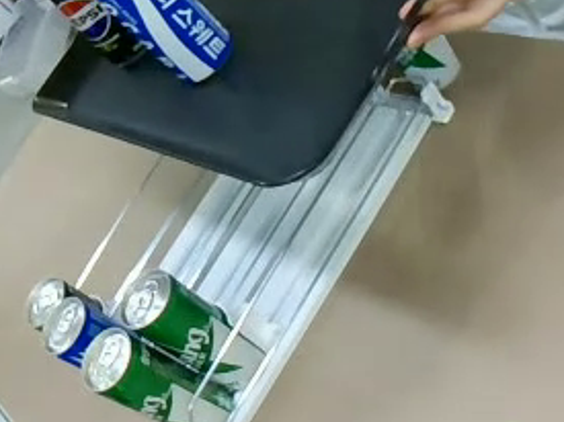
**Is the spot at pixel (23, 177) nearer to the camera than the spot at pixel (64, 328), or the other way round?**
spot at pixel (64, 328)

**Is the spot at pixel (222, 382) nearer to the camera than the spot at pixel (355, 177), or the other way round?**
spot at pixel (222, 382)

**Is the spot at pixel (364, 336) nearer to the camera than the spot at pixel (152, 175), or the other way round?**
spot at pixel (364, 336)

